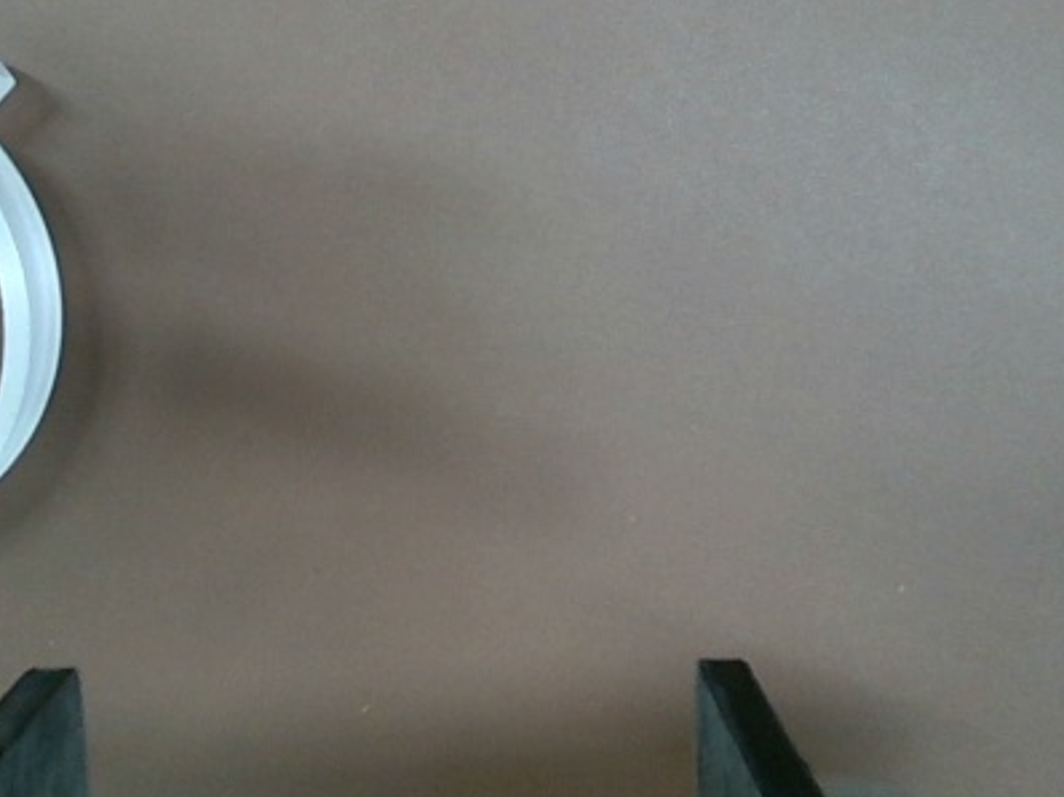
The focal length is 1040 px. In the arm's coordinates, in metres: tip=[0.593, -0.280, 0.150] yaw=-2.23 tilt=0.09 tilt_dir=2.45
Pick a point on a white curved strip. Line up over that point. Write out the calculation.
White curved strip: at (33, 332)
Spot straight below the gripper: (427, 408)
Error right in the picture ≈ -0.112 m
Error up in the picture ≈ 0.028 m
Picture right, in the arm's axes = (cos(yaw), sin(yaw)) = (cos(-2.23), sin(-2.23)) = (-0.612, -0.790)
Picture up, in the arm's axes = (-sin(yaw), cos(yaw)) = (0.790, -0.612)
Move = error right × picture right + error up × picture up = -0.112 × (-0.612, -0.790) + 0.028 × (0.790, -0.612) = (0.091, 0.071) m
Target = tip + move = (0.593, -0.280) + (0.091, 0.071) = (0.684, -0.209) m
Distance to move = √(0.091² + 0.071²) = 0.115 m
Lined up already (within 0.02 m)? 0.115 ≥ 0.02, so no
